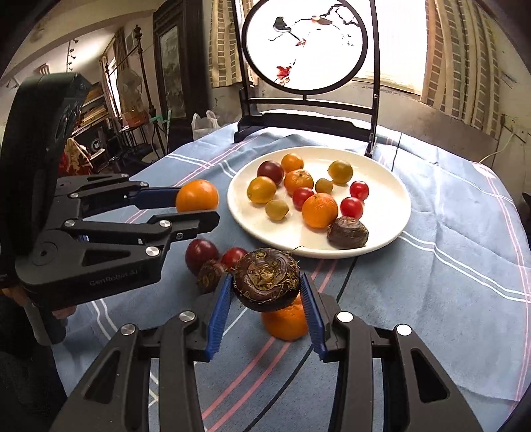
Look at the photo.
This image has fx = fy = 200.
If the image is read out row by row starting from the top, is the dark brown fruit at <266, 275> reached before the mandarin at <319, 209>?
no
Calling sorted(objects, key=lambda o: o.y) on pixel coordinates with y pointing down, which is first, the dark brown fruit at <266, 275> or the mandarin at <319, 209>?
the mandarin
If a marble started at the red tomato at <358, 188> and rolled straight toward the right edge of the photo, would it cross the photo's centre line?
no
